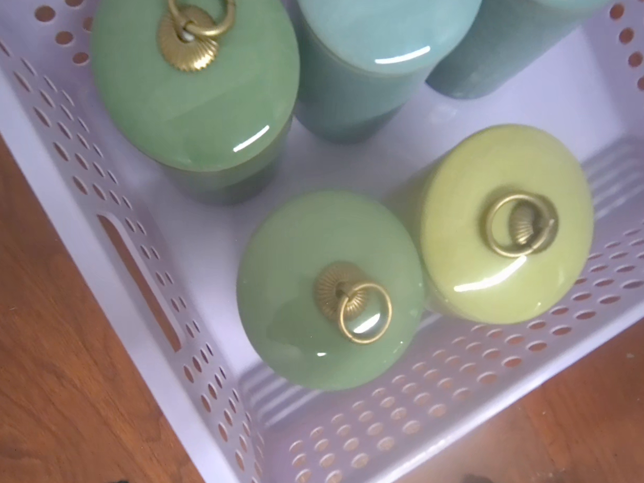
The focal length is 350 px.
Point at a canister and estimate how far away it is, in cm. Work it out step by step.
Location: (196, 54)
Edges: (96, 85), (297, 85)
Apparent size = 297 − 96 = 201 px
Physical size ≈ 7.7 cm
Depth = focal length × physical size / apparent size = 350 × 7.7 / 201 = 13.4 cm
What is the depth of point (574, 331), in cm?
17.1
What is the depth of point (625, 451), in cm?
26.2
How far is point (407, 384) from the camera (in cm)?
20.7
